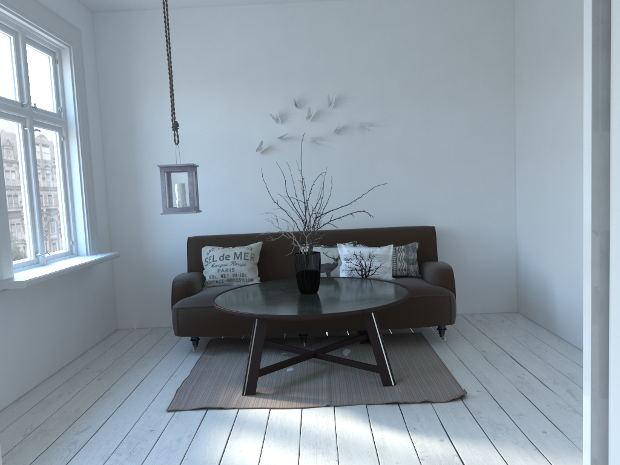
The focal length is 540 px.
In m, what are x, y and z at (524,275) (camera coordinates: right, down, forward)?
(1.87, 0.29, 4.68)

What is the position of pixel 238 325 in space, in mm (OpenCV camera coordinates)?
(-522, 605, 3907)

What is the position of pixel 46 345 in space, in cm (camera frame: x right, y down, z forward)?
(-179, 70, 363)

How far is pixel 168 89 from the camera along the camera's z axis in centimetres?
472

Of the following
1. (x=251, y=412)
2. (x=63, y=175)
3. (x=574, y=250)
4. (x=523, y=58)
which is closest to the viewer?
(x=251, y=412)

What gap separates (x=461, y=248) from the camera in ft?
15.9

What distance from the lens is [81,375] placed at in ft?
12.0

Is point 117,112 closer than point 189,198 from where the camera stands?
No

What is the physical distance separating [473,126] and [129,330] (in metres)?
3.57

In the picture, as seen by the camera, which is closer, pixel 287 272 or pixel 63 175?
pixel 63 175

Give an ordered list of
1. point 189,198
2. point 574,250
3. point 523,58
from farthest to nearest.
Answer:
point 523,58 > point 574,250 > point 189,198

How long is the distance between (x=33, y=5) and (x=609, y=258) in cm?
380

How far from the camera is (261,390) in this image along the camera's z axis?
321 centimetres

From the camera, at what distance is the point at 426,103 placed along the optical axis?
472cm

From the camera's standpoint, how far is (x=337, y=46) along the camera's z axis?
468cm

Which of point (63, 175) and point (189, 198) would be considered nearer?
point (189, 198)

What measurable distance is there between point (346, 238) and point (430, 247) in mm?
714

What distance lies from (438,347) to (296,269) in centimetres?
124

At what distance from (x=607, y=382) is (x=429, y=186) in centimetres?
377

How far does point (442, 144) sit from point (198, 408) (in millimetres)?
3091

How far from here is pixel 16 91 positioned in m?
3.53

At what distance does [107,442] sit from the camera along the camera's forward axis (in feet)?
8.60

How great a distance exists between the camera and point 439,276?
13.3ft
